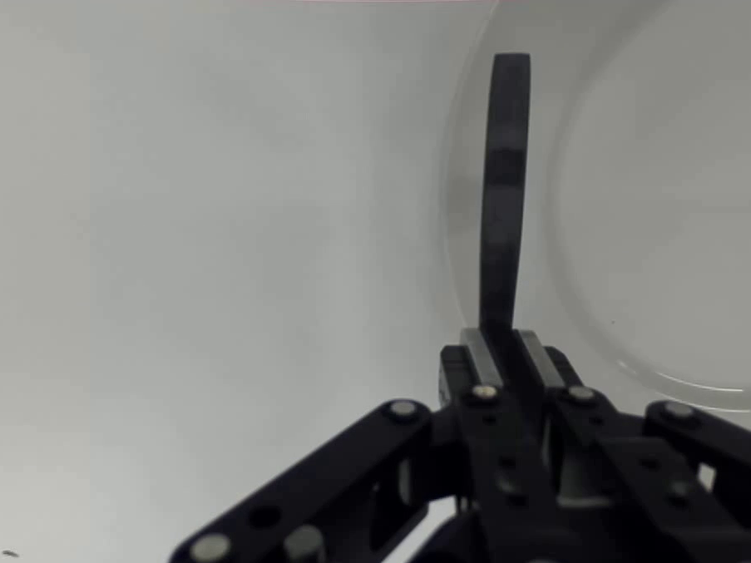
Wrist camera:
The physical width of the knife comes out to 1.2 centimeters.
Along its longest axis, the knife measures 7.9 centimeters.
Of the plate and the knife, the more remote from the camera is the plate.
